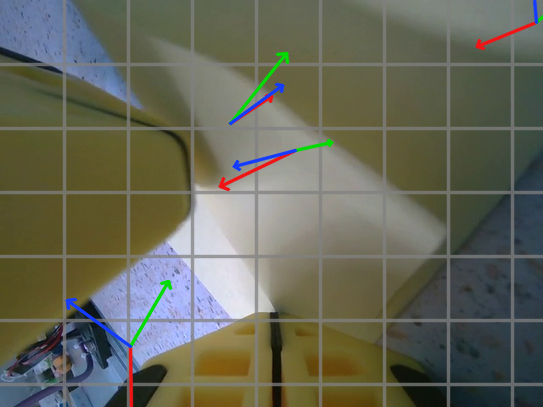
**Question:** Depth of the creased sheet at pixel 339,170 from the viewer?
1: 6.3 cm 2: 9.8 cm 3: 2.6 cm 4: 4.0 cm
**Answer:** 1

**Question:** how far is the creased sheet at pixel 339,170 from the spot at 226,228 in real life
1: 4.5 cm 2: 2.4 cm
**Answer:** 1

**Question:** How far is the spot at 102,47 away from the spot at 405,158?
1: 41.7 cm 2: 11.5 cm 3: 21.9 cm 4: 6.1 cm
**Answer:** 2

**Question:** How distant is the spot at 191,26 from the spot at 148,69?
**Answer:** 2.7 cm

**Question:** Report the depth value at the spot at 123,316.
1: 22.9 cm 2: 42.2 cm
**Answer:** 1

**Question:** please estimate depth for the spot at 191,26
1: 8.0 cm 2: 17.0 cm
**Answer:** 1

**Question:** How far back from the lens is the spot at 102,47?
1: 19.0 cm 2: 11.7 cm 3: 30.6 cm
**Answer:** 2

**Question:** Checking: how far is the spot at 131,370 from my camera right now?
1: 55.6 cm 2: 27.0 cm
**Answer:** 2

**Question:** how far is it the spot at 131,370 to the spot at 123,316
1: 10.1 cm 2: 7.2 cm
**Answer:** 2

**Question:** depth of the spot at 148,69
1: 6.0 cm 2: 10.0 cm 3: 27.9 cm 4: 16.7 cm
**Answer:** 2

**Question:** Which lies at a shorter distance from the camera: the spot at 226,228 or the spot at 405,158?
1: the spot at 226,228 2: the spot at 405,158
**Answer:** 2

